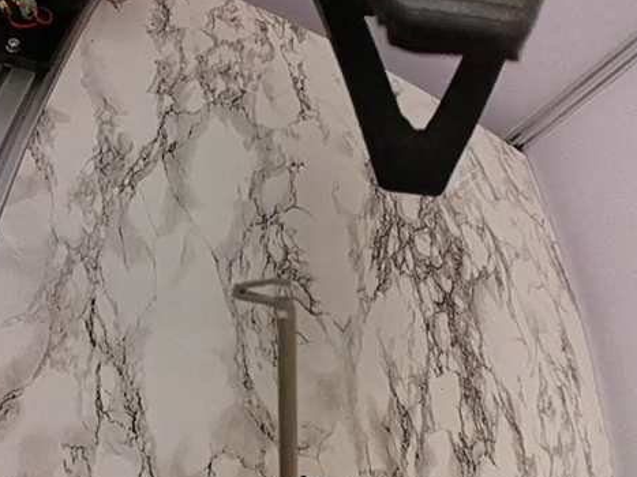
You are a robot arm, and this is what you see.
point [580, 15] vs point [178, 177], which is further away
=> point [580, 15]
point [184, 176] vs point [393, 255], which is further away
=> point [393, 255]
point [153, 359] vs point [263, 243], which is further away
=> point [263, 243]
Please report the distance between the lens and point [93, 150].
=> 308 mm
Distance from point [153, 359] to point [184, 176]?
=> 144 mm
